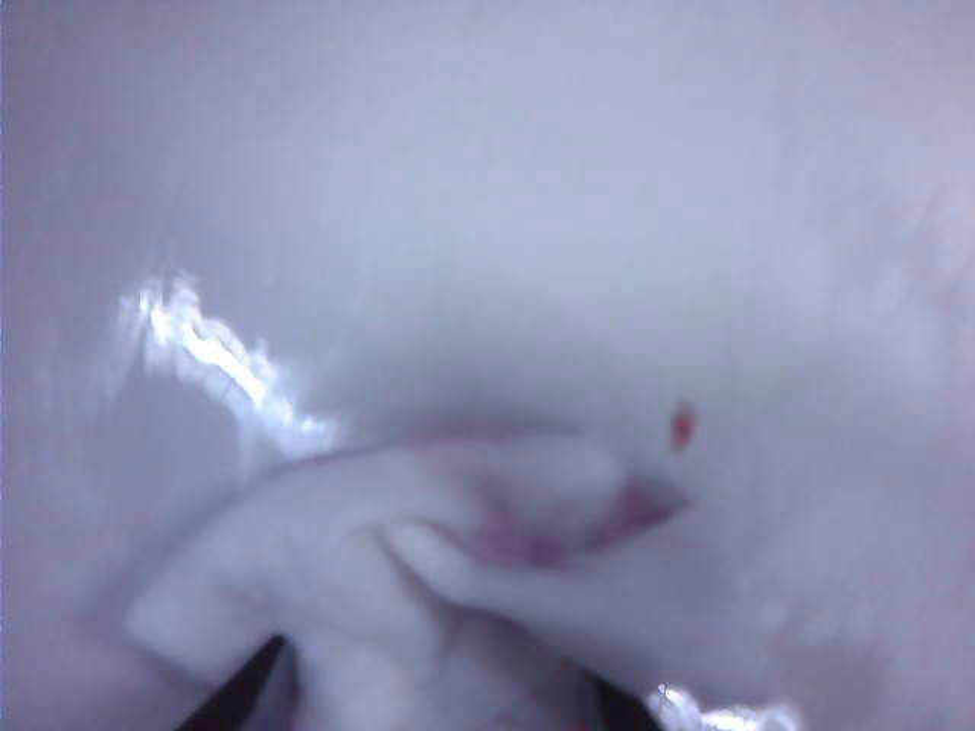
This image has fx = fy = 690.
How much more forward travel do the fingers need to be level with the wipe located at x=459, y=564 (cm)? Number only.
0.5
Give me the in-plane correction for aiming the gripper at the wipe located at x=459, y=564. Measure in cm. Number only. Positive means right and up.
[0.4, 0.9]
